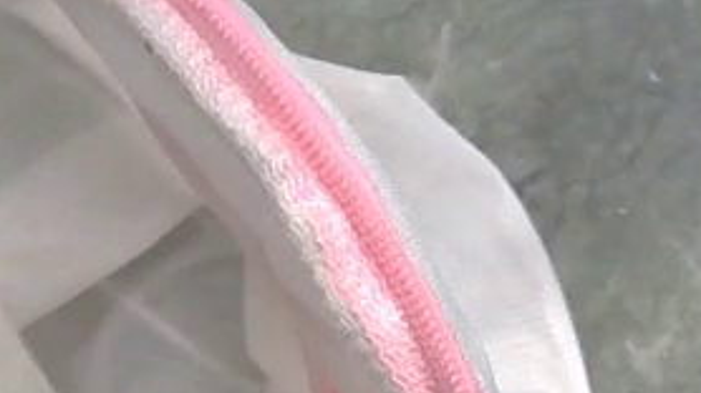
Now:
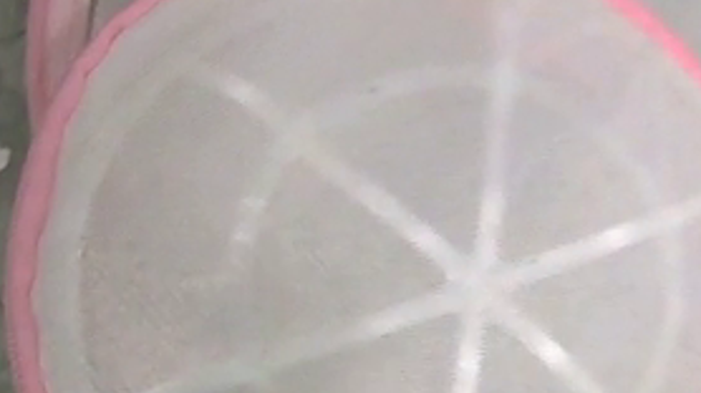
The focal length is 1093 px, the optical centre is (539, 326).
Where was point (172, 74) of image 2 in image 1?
out of view
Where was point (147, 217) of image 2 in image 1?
out of view
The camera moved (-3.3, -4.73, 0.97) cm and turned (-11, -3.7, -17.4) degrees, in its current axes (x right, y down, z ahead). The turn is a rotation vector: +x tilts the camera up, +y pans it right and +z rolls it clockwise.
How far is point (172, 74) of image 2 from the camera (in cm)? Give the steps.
Match in image 1: out of view, so can't triangulate
Depth by eye ~ 19.6 cm
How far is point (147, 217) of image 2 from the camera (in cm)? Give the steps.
Match in image 1: out of view, so can't triangulate
Depth by eye ~ 19.1 cm
